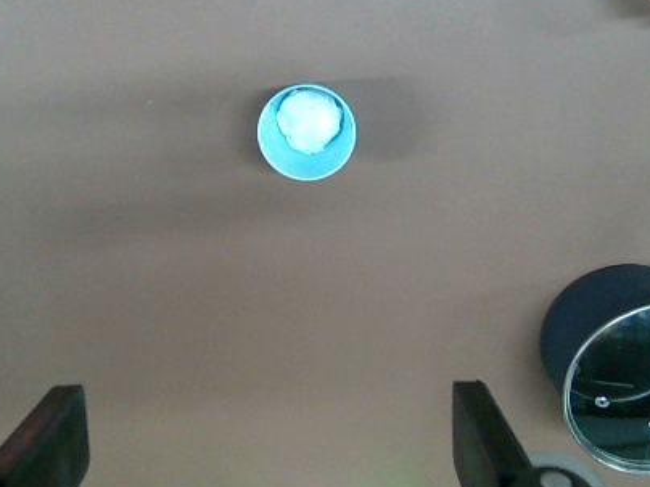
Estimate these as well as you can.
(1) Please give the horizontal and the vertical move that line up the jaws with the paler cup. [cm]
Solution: right by 1.0 centimeters / up by 4.5 centimeters
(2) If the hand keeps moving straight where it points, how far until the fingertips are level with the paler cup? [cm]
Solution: roughly 39.0 centimeters
